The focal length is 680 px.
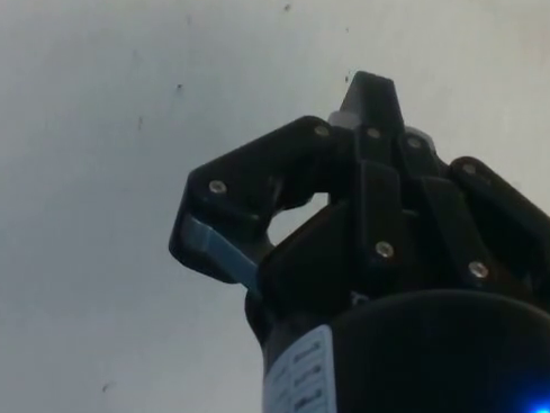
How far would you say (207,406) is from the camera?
585 mm

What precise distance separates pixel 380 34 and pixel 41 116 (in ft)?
0.681

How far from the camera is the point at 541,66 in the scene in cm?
41.1

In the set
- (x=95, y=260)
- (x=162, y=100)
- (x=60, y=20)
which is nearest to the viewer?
(x=60, y=20)

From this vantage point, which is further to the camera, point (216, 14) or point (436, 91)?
point (436, 91)

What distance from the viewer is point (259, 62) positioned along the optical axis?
15.75 inches

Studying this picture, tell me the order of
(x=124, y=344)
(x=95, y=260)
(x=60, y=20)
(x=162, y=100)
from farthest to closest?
(x=124, y=344) > (x=95, y=260) > (x=162, y=100) > (x=60, y=20)

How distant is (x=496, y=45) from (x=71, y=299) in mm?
339

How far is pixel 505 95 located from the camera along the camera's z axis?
420 millimetres

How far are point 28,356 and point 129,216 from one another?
0.163m

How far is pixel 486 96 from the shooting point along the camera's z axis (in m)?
0.420

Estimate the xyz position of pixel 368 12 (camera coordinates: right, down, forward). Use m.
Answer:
(0.053, -0.109, 0.385)

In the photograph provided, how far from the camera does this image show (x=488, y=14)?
38.9 centimetres

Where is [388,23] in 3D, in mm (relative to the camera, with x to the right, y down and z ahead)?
(65, -104, 390)

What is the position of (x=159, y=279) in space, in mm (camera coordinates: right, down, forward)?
(-84, 53, 497)

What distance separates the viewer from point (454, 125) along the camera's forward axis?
43.2 cm

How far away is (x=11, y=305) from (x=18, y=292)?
16 mm

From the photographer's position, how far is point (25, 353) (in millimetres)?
537

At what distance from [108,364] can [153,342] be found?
44 mm

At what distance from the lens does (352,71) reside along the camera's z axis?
0.407 m

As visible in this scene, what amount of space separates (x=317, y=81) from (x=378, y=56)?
0.125 ft

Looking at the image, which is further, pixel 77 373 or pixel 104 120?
pixel 77 373

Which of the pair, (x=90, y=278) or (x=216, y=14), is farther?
(x=90, y=278)
